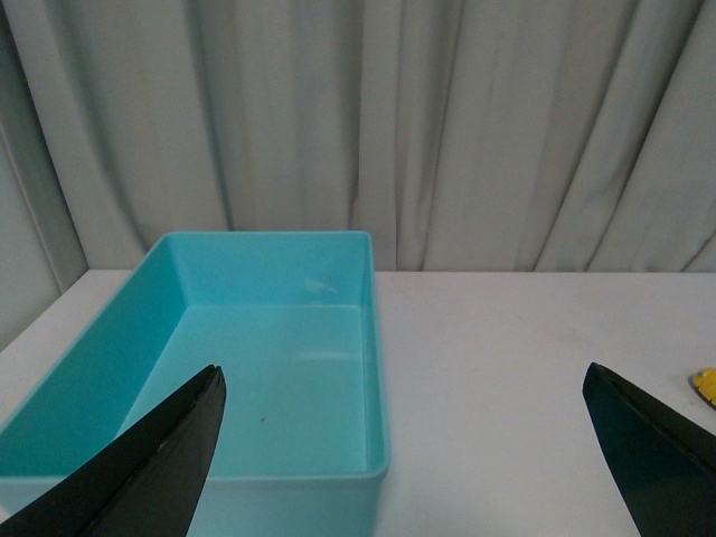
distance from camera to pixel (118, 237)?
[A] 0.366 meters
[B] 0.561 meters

B

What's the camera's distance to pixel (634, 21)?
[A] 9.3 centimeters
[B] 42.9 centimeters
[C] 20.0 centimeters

B

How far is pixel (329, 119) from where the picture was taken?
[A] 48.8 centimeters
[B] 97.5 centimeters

A

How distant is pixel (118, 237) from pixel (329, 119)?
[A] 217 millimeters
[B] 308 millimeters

B

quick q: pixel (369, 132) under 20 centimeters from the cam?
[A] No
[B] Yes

A

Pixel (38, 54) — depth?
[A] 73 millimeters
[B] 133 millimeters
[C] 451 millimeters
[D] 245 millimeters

C

